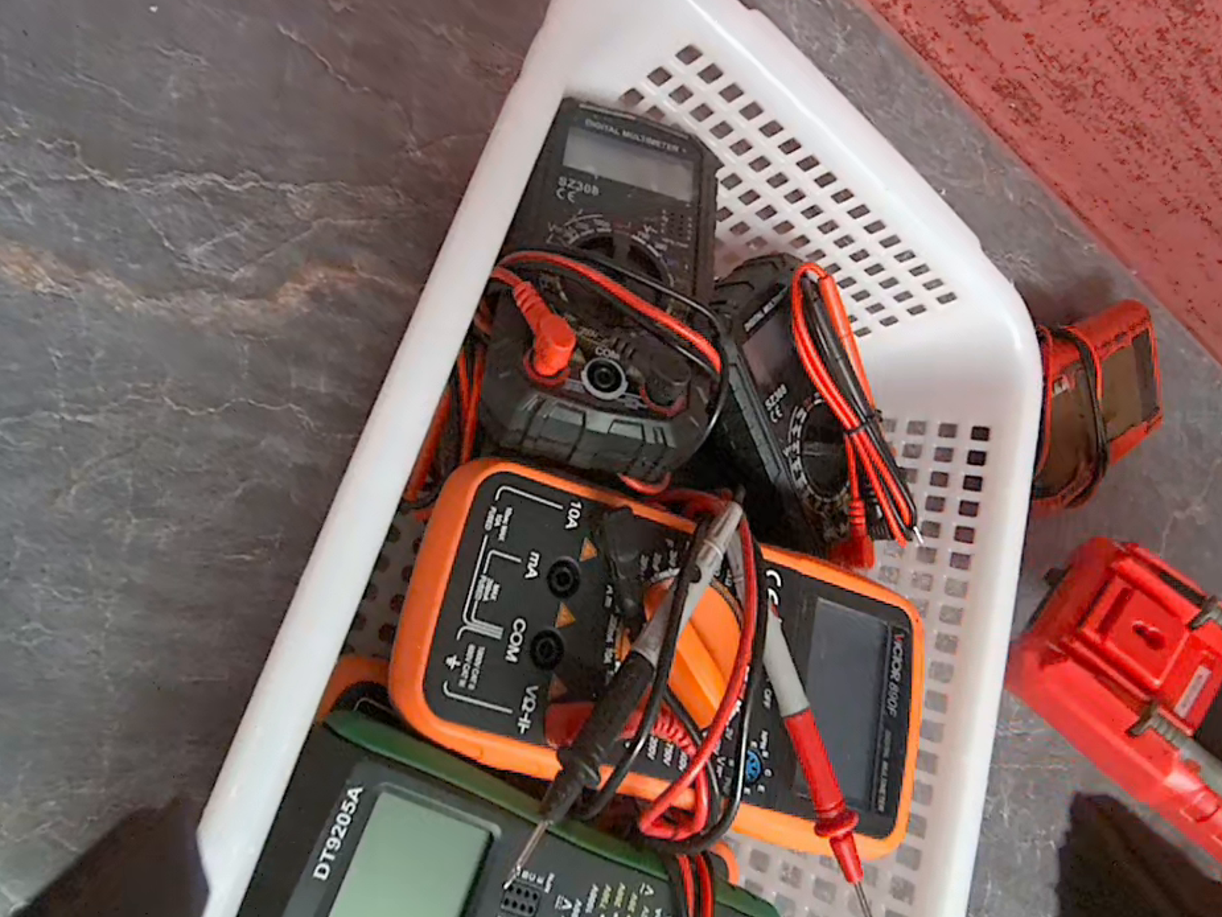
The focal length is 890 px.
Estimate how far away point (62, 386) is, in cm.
25.4
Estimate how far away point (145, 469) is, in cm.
26.5
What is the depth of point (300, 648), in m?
0.187
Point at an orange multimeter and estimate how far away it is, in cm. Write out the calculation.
Position in the image: (1102, 356)
Endpoints: (1095, 488), (1101, 312)
Size in the image = √((1101 - 1095)² + (488 - 312)²) = 176 px
Physical size ≈ 10.5 cm
Depth = focal length × physical size / size in the image = 890 × 10.5 / 176 = 53.1 cm
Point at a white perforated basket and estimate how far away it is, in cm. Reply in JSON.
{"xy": [653, 41], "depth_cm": 28.7}
